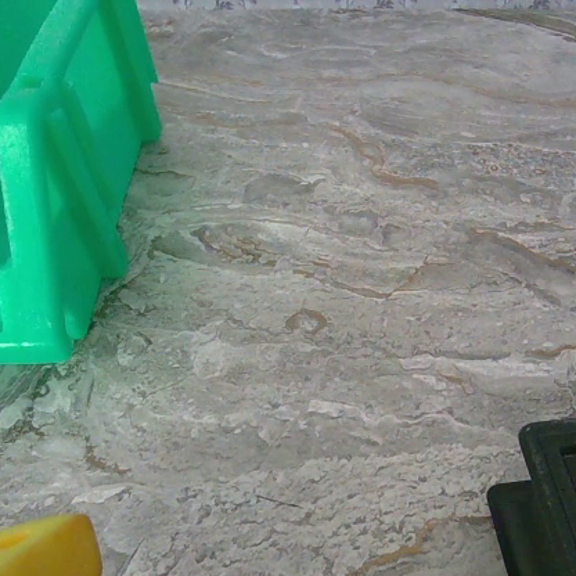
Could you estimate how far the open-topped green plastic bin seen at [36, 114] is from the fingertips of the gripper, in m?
0.137 m.
